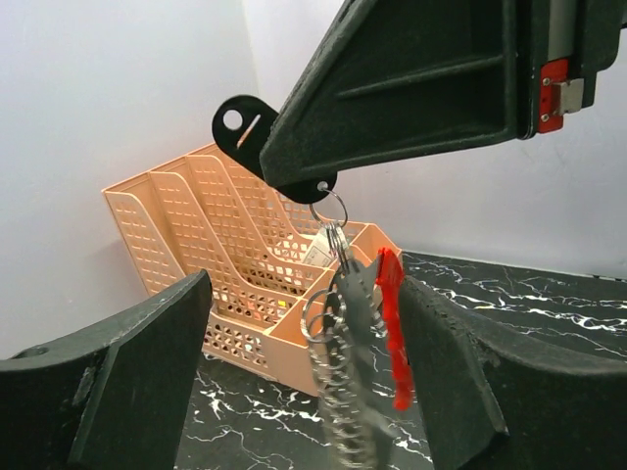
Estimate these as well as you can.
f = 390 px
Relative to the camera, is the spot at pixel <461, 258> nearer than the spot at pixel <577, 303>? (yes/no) no
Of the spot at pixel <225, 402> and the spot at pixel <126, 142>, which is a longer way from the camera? the spot at pixel <126, 142>
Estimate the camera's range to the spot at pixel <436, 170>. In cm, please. about 71.2 centimeters
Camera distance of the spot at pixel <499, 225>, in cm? about 70.6 centimeters
